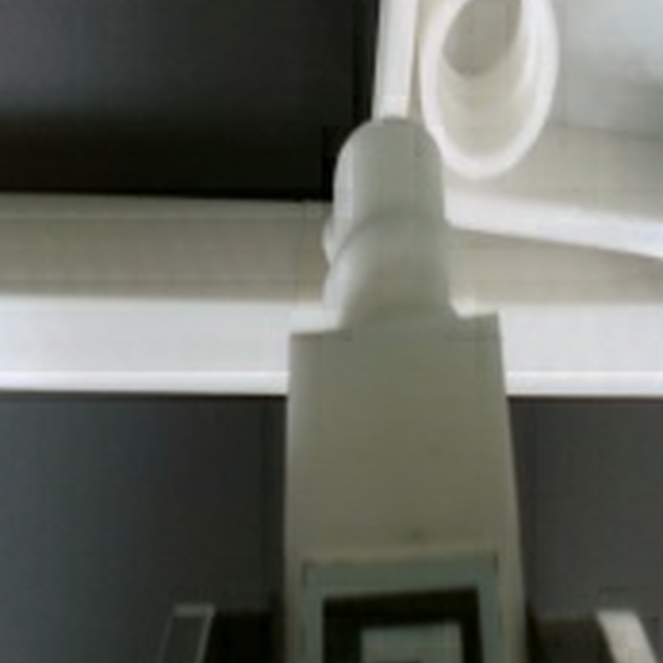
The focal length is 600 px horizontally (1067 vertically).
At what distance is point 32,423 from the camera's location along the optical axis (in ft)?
0.783

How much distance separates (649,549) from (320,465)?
225mm

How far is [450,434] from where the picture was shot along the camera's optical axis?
0.078 meters

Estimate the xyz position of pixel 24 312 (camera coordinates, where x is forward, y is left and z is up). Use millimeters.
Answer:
(177, 87, 3)

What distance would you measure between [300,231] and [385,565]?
0.121m

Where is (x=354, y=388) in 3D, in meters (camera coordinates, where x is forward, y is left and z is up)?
(0.080, -0.003, -0.004)

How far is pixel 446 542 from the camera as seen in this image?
2.94 inches

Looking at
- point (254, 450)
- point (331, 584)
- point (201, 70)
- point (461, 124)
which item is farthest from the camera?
point (254, 450)

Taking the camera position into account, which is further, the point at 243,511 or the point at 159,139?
the point at 243,511

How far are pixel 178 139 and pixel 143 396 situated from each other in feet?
0.218

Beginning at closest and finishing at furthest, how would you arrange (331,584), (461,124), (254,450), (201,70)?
(331,584), (461,124), (201,70), (254,450)

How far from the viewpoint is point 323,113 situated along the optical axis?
18.5cm

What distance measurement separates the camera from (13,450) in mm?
244

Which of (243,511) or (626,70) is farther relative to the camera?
(243,511)

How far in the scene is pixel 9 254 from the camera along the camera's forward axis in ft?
0.604

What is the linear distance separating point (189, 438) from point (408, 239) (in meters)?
0.169

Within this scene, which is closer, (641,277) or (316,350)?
(316,350)

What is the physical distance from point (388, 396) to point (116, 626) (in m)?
0.242

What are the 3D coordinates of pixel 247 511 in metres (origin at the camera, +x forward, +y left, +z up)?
(0.253, 0.035, -0.042)

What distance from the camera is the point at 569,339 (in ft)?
0.561

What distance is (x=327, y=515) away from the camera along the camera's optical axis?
77mm

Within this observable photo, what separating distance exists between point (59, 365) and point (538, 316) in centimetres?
13.9

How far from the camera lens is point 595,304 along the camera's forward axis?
0.549 ft
